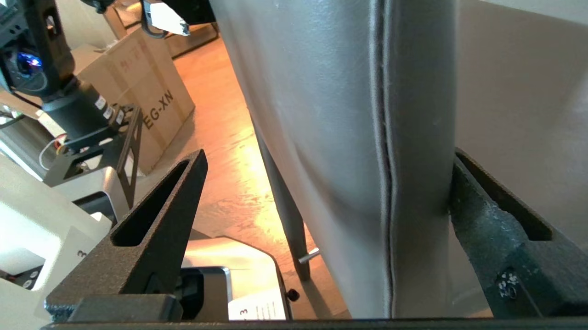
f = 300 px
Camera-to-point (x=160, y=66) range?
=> I'd say 1.40 m.
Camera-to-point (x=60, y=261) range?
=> I'd say 0.30 m.
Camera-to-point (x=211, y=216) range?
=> I'd say 1.10 m.
